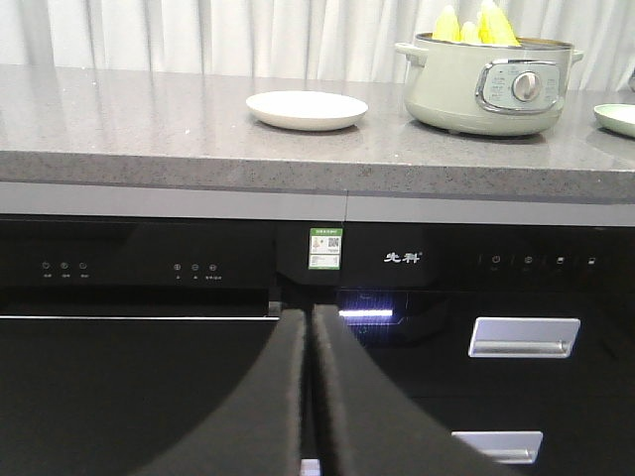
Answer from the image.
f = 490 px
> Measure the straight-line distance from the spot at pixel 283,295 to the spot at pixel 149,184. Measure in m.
0.240 m
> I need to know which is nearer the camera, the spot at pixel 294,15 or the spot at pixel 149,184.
the spot at pixel 149,184
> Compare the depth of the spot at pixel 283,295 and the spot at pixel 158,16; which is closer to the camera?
the spot at pixel 283,295
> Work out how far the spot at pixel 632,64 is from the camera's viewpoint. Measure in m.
1.201 m
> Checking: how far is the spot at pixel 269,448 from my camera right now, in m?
0.063 m
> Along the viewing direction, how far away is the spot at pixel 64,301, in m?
0.687 m
